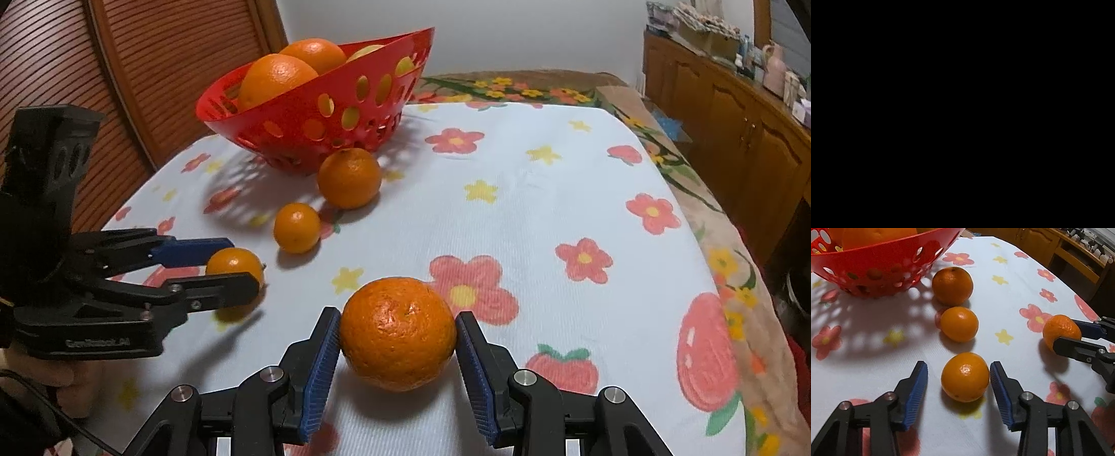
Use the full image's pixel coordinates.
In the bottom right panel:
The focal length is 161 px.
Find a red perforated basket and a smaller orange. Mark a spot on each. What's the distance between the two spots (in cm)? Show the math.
Red perforated basket: pixel (878, 265), depth ≈ 10.5 cm
Smaller orange: pixel (965, 376), depth ≈ 10.1 cm
Gap in the image plane ≈ 10.3 cm
Depth gap = 10.5 - 10.1 = 0.4 cm
Straight-line distance = sqrt(gap in the image plane^2 + depth gap^2) = sqrt(10.3^2 + 0.4^2) = 10.3 cm
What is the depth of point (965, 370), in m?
0.10
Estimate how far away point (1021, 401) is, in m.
0.07
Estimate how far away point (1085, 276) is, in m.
0.89
